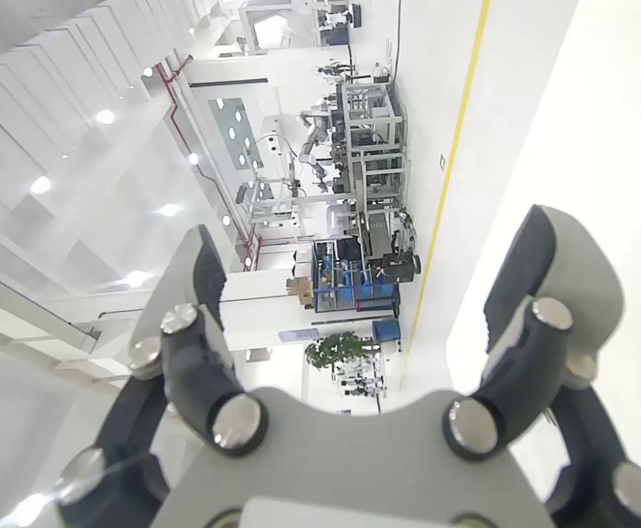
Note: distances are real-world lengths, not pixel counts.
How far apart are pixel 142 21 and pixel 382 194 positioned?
474.5 cm

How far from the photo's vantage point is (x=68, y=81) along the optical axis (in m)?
4.138

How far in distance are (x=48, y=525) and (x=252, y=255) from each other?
5.100m

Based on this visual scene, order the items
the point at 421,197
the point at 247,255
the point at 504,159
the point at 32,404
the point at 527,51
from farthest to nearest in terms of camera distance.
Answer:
the point at 247,255 → the point at 32,404 → the point at 421,197 → the point at 504,159 → the point at 527,51

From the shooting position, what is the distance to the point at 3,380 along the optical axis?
540.2 centimetres

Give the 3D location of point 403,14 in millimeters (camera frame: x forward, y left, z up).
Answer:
(2977, -947, 2875)

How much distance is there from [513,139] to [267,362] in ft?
25.818

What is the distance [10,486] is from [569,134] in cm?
728.5

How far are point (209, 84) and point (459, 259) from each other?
6.866 meters

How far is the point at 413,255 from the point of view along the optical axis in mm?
4067

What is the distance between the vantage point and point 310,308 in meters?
6.352

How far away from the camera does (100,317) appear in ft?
20.851

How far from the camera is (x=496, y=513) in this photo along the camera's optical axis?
5.3cm

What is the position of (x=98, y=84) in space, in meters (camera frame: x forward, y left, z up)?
(4.446, 3.182, 2.626)

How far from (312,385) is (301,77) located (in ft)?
23.171

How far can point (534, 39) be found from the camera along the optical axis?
108.9 centimetres

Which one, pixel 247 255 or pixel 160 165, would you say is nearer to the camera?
pixel 160 165

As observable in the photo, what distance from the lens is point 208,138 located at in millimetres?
7187

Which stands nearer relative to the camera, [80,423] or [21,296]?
[21,296]

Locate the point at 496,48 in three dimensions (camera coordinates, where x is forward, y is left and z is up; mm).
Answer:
(1379, -956, 1171)

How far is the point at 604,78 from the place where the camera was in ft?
0.682

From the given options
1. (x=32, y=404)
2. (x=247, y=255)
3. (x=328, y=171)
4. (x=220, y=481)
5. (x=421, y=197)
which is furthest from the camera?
(x=247, y=255)
